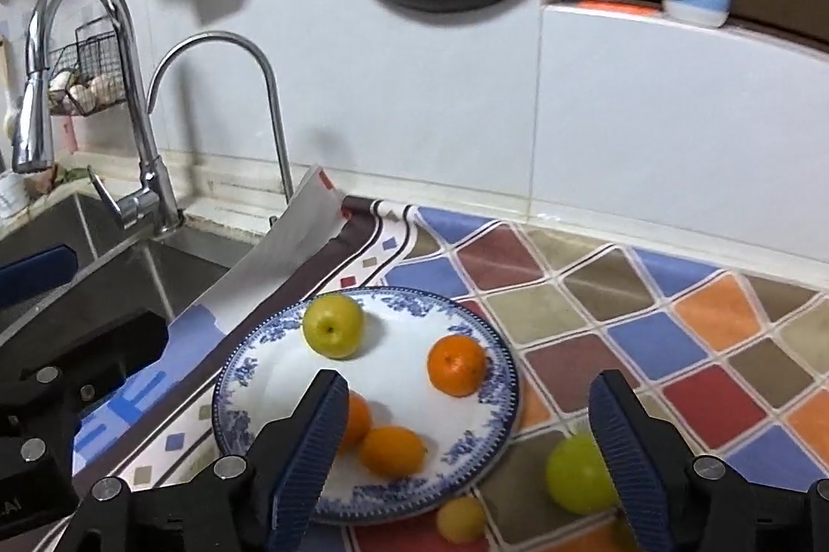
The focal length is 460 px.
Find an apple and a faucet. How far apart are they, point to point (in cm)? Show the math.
Apple: at (333, 323), depth ≈ 31.4 cm
Faucet: at (135, 203), depth ≈ 48.4 cm
Difference in the image plane ≈ 36.2 cm
Depth difference = 48.4 - 31.4 = 17.0 cm
Straight-line distance = sqrt(difference in the image plane^2 + depth difference^2) = sqrt(36.2^2 + 17.0^2) = 40.0 cm
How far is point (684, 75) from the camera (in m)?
0.328
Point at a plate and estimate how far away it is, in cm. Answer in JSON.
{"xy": [262, 383], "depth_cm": 30.4}
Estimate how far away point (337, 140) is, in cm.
49.0
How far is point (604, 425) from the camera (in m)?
0.102
